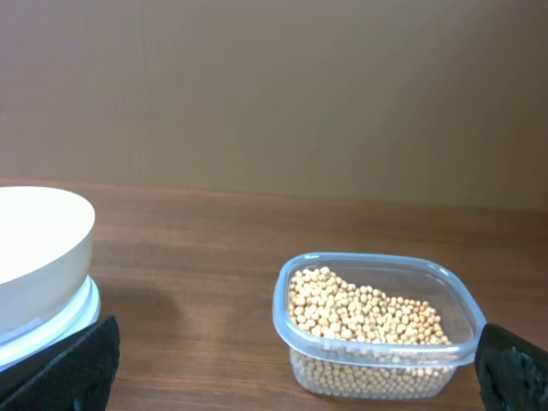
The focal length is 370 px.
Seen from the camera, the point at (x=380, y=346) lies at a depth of 24.0 cm.
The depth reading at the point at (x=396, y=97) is 56.0 cm.
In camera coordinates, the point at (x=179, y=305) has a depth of 37.8 cm.
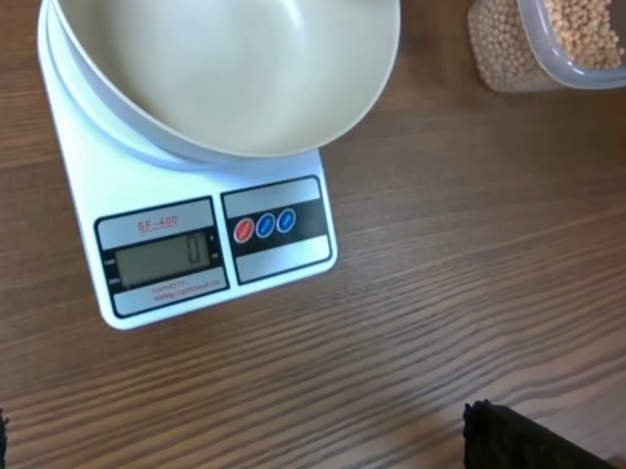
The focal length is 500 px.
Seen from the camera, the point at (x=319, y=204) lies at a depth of 31.9 cm.
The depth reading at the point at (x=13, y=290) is 24.3 cm.
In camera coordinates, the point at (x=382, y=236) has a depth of 36.5 cm.
